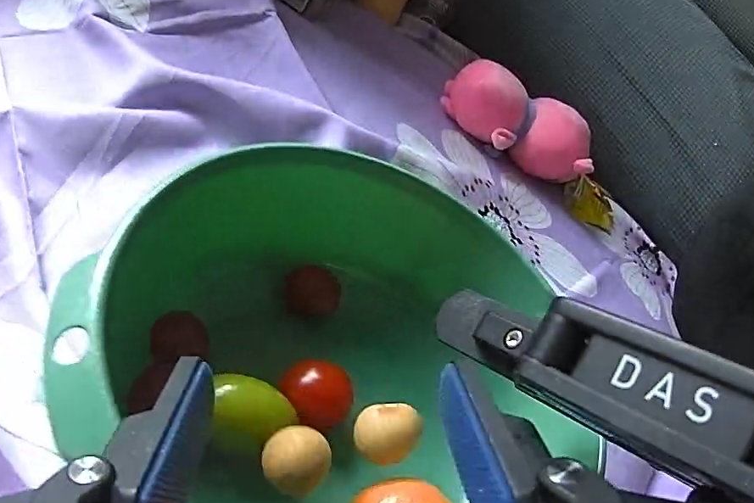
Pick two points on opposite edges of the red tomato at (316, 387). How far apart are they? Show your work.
Actual size ≈ 3.3 cm
Edges: (300, 361), (340, 424)
Size in pixels = √((340 − 300)² + (424 − 361)²) = 75 px
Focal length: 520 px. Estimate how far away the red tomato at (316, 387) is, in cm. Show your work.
Depth = focal length × actual size / size in pixels = 520 × 3.3 / 75 = 22.9 cm
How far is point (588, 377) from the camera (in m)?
0.084
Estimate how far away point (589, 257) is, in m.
0.496
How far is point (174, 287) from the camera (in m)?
0.218
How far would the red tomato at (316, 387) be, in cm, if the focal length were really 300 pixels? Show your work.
Depth = focal length × actual size / size in pixels = 300 × 3.3 / 75 = 13.2 cm
